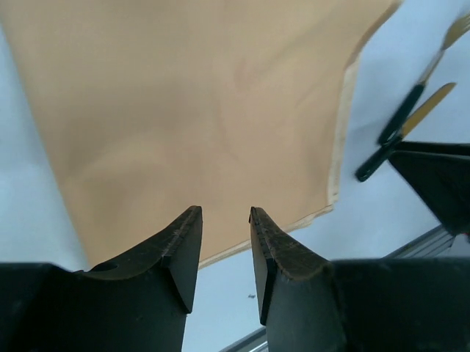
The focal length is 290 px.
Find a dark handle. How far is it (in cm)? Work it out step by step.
Position in the image: (393, 126)
Edges: (382, 145), (421, 84)
Size in the image = √((421 − 382)² + (145 − 84)²) = 72 px
Real size ≈ 8.3 cm
Distance = focal length × real size / size in the image = 290 × 8.3 / 72 = 33.4 cm
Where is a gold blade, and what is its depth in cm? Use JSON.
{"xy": [429, 104], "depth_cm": 36.6}
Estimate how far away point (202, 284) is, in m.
0.283
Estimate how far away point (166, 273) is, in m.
0.086
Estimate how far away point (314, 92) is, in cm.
25.2
